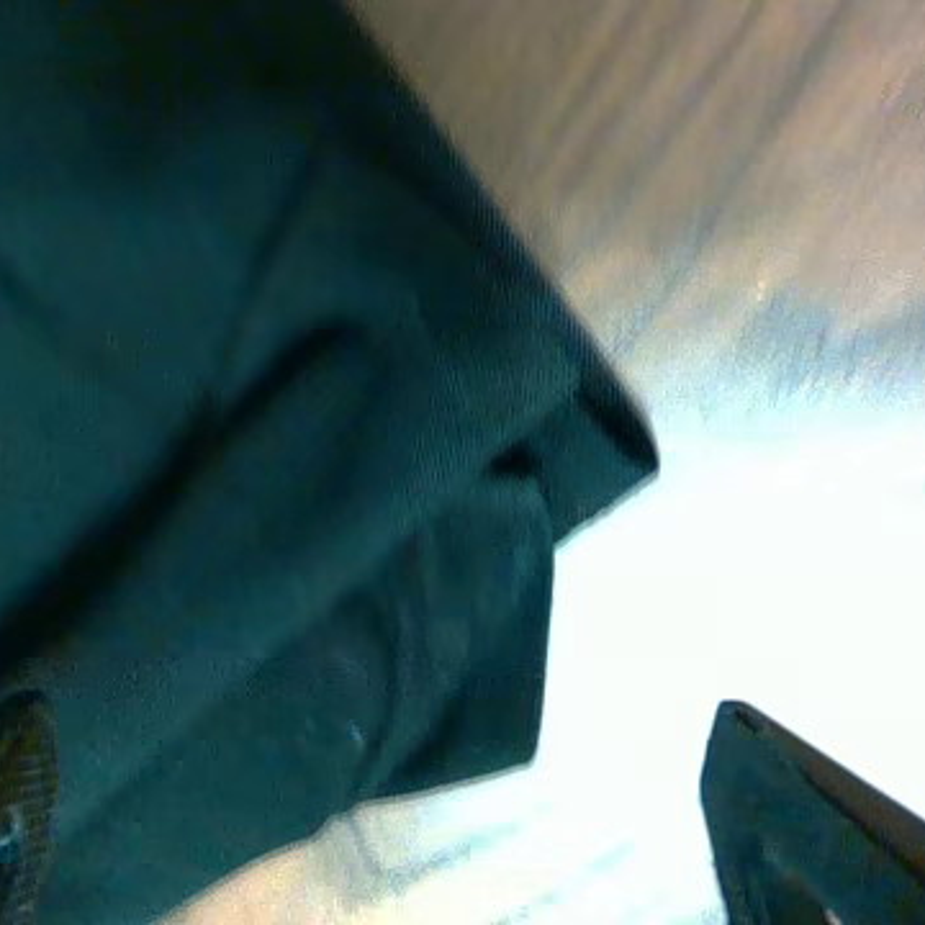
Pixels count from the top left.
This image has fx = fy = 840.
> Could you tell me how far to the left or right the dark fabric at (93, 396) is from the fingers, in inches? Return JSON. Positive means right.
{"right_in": -2.6}
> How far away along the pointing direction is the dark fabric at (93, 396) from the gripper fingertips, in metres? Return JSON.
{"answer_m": 0.108}
